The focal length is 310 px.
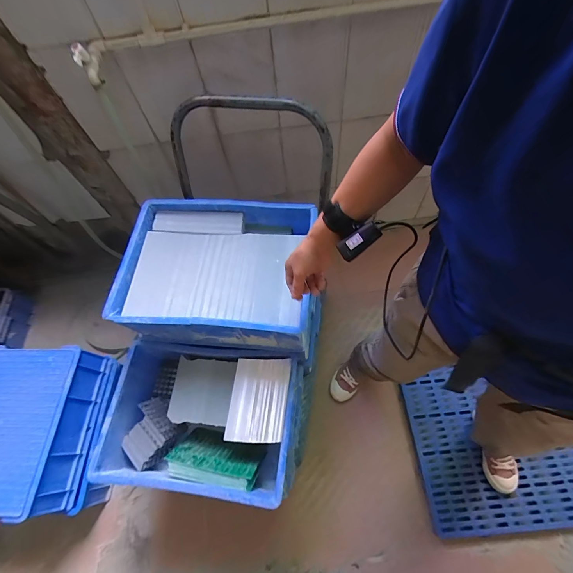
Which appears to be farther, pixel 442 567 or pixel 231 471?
pixel 442 567

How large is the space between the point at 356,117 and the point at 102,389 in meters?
1.254

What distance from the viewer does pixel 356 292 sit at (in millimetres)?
1416

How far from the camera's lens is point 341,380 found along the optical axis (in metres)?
1.173

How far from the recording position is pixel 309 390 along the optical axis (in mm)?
1076

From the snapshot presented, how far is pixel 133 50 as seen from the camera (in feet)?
2.420

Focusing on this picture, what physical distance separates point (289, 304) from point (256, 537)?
0.823m

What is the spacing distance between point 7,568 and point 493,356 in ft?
5.114

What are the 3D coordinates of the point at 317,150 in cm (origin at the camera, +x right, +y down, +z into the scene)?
(11.6, -50.8, 117.2)

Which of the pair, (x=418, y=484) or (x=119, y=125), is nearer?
(x=119, y=125)

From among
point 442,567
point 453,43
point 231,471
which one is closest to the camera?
point 453,43

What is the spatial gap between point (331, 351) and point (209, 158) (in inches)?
32.97

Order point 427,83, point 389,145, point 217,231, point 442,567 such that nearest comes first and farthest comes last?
point 427,83, point 389,145, point 217,231, point 442,567

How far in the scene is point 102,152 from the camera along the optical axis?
1.037 metres

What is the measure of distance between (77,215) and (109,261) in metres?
0.355

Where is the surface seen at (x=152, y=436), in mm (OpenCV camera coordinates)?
(-358, 400, 831)

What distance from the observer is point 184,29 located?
2.381 ft

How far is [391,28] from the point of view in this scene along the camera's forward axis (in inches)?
32.14

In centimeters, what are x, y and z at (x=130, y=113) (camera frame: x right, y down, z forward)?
(-43.5, -48.3, 87.8)

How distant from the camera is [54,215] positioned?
3.966ft

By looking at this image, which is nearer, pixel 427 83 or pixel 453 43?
pixel 453 43

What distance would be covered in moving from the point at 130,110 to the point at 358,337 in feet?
3.552

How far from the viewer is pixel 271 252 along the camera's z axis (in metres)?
0.790
